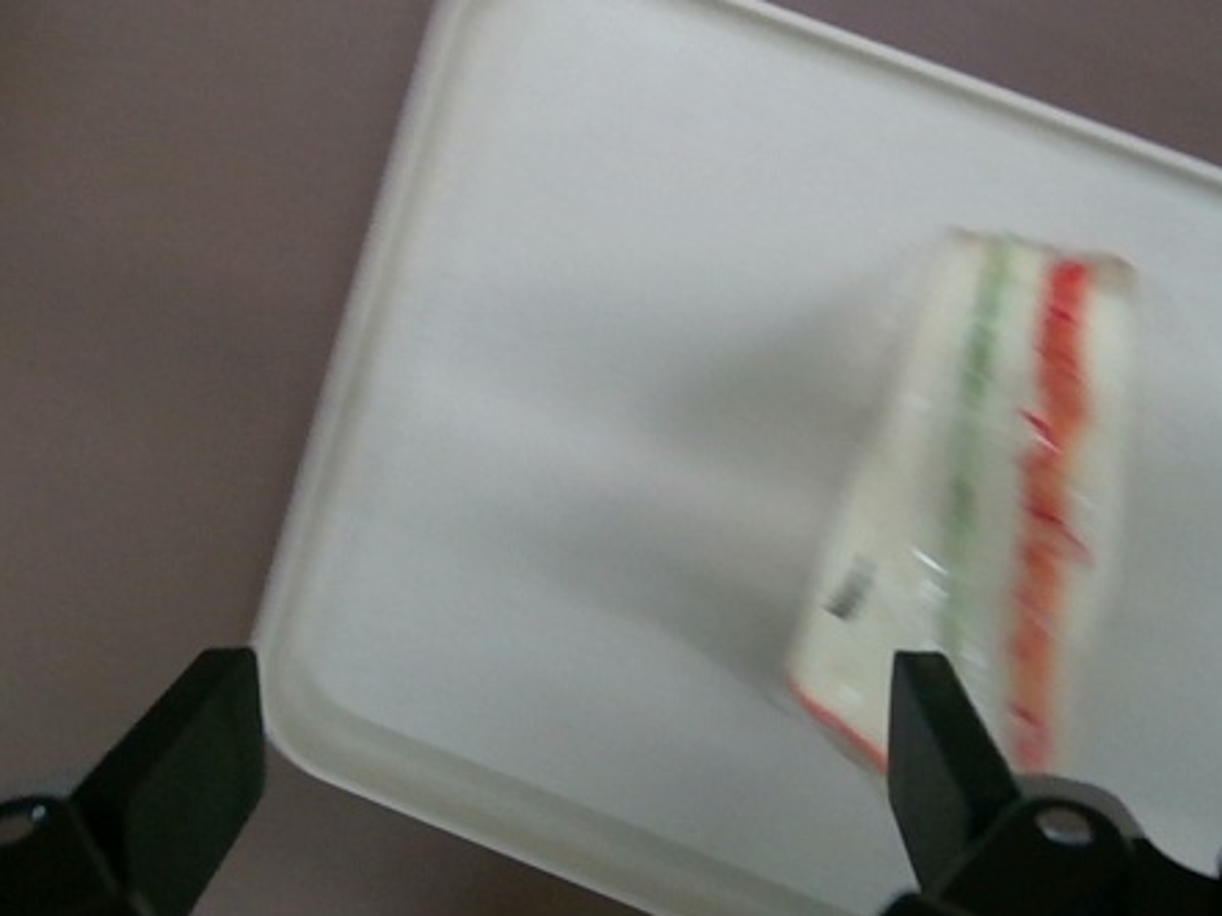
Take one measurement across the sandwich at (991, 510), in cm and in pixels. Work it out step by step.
Actual size ≈ 7.5 cm
Endpoints: (857, 469), (1116, 548)
Apparent size = √((1116 - 857)² + (548 - 469)²) = 271 px
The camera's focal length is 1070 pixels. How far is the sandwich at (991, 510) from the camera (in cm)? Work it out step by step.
Distance from the camera = focal length · actual size / apparent size = 1070 · 7.5 / 271 = 29.6 cm
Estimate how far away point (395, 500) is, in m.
0.326
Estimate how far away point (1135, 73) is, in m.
0.278
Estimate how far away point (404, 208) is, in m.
0.310
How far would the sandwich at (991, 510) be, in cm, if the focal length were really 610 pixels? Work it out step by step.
Distance from the camera = focal length · actual size / apparent size = 610 · 7.5 / 271 = 16.9 cm
